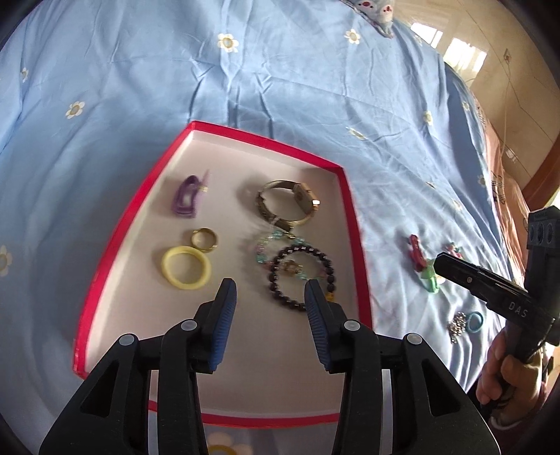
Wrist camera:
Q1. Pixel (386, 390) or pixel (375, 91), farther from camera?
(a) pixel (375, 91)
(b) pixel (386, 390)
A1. (a)

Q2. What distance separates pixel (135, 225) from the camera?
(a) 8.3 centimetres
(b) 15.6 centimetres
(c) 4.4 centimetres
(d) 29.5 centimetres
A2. (b)

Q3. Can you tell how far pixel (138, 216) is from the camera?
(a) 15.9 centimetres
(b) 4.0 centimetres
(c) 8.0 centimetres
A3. (a)

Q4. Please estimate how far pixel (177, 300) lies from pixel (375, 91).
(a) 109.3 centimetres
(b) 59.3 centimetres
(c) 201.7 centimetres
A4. (b)

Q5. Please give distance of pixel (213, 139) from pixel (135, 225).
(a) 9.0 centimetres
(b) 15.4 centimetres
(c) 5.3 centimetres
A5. (b)

